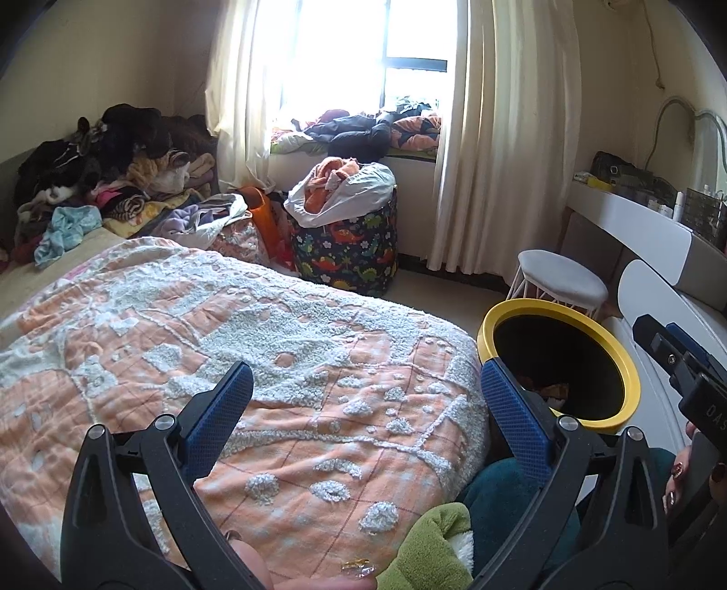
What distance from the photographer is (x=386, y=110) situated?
4.750 ft

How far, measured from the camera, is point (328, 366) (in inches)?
11.51

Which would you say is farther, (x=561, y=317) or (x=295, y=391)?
(x=561, y=317)

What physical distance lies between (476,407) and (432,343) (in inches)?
4.03

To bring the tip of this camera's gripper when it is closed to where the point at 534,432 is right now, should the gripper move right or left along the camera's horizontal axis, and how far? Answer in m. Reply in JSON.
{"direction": "right", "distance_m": 0.050}

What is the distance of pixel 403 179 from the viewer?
1378mm

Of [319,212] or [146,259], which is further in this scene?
[319,212]

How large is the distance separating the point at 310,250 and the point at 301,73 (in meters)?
1.687

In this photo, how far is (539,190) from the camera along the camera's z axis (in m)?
1.033

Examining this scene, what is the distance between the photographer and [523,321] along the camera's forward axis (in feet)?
1.333

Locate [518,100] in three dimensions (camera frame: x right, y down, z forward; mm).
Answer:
(724, -883, 933)

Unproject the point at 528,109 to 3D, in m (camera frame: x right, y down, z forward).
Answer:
(0.764, -0.833, 0.926)

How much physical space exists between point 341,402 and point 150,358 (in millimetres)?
238

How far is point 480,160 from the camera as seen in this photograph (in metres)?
1.096

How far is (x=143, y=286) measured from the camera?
39.7cm

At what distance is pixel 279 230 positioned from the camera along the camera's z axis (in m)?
1.633

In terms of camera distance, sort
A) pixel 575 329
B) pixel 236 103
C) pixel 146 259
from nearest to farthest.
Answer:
pixel 575 329
pixel 146 259
pixel 236 103

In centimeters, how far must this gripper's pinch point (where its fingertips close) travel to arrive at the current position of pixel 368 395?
14.8

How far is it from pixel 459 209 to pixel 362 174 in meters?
0.482

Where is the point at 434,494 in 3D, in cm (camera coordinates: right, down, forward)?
(5.9, 17.0, 18.0)

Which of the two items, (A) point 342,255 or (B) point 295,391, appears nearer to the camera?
(B) point 295,391

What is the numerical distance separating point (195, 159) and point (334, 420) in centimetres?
178.2

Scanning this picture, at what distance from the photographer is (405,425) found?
0.778 feet

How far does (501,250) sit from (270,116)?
1539 mm

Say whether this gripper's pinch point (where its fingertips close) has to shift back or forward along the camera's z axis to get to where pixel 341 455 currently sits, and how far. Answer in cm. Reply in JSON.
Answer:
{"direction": "forward", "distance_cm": 7.2}

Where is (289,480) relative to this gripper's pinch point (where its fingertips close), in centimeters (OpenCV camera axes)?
(-5.7, 11.4, 4.5)

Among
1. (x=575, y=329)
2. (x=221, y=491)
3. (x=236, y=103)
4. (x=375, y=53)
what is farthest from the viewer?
(x=375, y=53)
